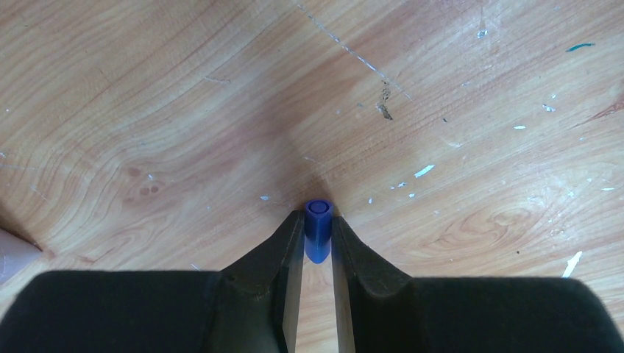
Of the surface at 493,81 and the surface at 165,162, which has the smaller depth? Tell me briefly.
The surface at 493,81, it seems.
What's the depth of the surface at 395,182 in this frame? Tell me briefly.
Maybe 136 millimetres.
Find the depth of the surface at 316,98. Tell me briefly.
Close to 115 millimetres.
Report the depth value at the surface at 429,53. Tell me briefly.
It's about 104 millimetres away.
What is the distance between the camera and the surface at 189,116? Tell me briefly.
That's 121 millimetres.
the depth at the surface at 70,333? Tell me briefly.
The camera is 30 millimetres from the surface at 70,333.
